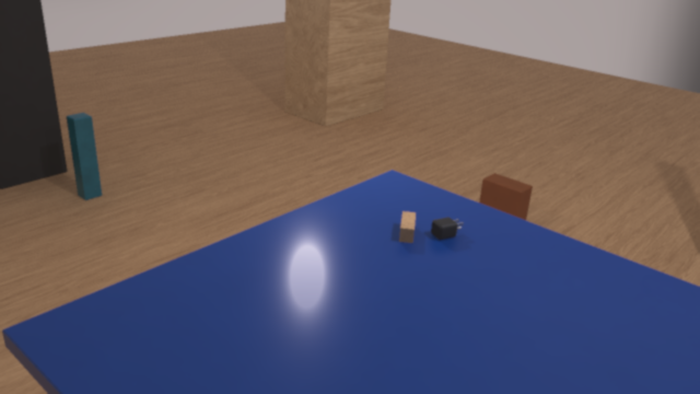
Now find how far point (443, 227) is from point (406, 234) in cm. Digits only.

6.6

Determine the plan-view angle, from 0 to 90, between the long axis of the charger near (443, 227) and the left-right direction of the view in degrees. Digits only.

27

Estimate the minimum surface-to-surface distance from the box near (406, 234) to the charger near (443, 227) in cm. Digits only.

2.9

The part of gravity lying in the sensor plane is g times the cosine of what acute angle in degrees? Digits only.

25

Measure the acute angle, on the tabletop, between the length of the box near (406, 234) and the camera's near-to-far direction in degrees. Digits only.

6

